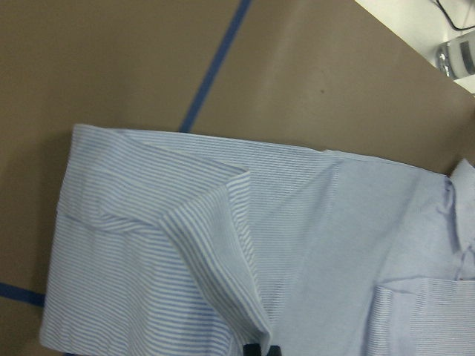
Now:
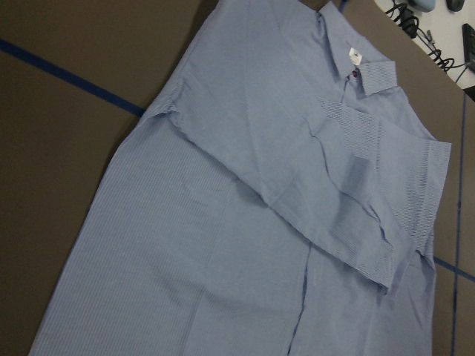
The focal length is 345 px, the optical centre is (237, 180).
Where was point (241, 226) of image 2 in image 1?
out of view
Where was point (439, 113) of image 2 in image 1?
out of view
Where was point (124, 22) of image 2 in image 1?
hidden
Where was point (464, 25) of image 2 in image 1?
out of view
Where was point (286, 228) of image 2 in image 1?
out of view
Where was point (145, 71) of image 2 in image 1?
hidden
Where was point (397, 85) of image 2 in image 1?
out of view
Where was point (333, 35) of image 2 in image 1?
[461, 201]
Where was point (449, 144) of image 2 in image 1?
out of view
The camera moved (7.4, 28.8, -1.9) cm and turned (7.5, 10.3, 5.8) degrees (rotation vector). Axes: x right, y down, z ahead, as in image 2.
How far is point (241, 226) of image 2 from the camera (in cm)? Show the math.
Match in image 1: out of view, so can't triangulate
Estimated depth ≈ 39.3 cm
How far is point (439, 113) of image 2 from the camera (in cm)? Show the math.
Match in image 1: out of view, so can't triangulate
Estimated depth ≈ 69.2 cm
